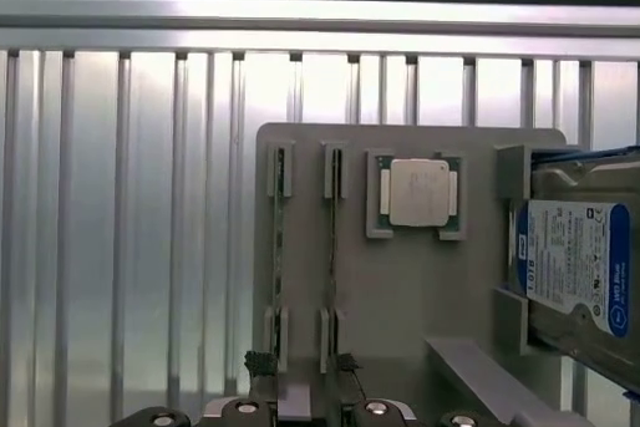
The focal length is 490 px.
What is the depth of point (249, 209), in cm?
33.7
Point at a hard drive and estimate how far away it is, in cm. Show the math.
Position in the image: (593, 267)
Edges: (594, 154), (594, 369)
Size in pixels = 369 - 154 = 215 px
Physical size: about 10.2 cm
Distance = focal length * physical size / size in pixels = 490 * 10.2 / 215 = 23.2 cm
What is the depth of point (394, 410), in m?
0.105
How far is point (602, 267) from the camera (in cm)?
22.5
